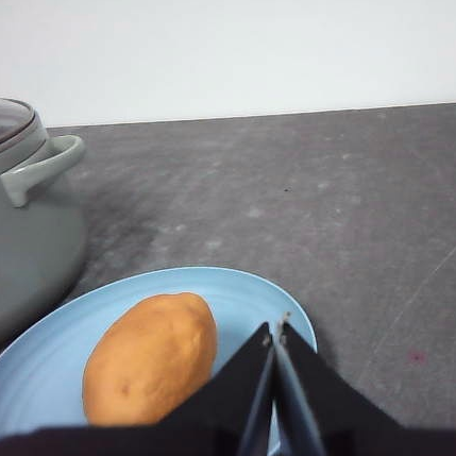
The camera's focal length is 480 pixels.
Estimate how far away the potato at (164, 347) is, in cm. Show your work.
True size: about 8.3 cm
Edge pixels: (85, 414), (210, 310)
Apparent size = sqrt((210 - 85)^2 + (414 - 310)^2) = 163 px
Distance from the camera = focal length * true size / apparent size = 480 * 8.3 / 163 = 24.4 cm
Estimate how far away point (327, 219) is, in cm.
45.3
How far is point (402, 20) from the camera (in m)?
0.665
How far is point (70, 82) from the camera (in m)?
0.815
